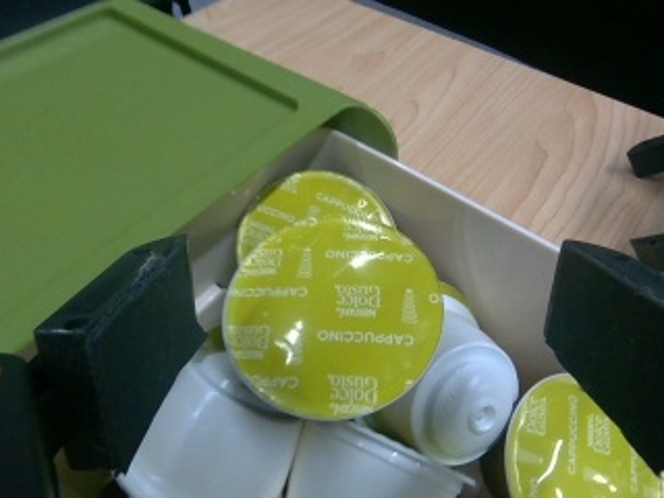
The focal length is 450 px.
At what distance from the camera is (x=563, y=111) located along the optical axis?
35.1 centimetres

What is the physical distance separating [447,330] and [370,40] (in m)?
0.354

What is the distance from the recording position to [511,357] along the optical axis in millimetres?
155

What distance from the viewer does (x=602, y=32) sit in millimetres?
657

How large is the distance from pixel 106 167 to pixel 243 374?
0.237 feet

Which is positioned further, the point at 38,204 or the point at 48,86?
the point at 48,86

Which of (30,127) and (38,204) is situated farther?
(30,127)

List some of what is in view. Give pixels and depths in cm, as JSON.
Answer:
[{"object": "white box", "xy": [469, 235], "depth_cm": 13.9}, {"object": "coffee capsule", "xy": [335, 316], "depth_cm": 10.6}]

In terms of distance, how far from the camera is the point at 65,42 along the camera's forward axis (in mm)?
170

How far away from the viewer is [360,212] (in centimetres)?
15.1

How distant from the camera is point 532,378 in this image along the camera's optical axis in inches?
6.01

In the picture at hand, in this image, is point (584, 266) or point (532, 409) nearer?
point (584, 266)

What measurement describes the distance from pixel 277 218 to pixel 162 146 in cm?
4.1

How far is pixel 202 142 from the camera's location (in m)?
0.133

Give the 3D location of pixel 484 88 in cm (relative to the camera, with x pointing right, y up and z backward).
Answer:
(12.5, 13.2, -36.8)

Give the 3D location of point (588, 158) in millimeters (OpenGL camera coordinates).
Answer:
(181, 64, -317)

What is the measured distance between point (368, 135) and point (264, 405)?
3.41 inches

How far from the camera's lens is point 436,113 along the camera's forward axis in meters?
0.348
